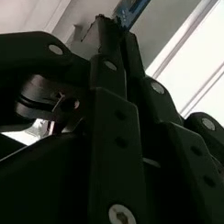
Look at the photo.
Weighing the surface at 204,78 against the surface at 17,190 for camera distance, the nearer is the surface at 17,190.
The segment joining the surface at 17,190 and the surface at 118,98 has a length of 0.043 m.
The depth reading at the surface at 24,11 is 0.235 m.
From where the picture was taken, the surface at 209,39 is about 0.254 m away.
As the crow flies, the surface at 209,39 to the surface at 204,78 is 0.031 m.
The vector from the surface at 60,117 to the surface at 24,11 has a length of 0.147 m.
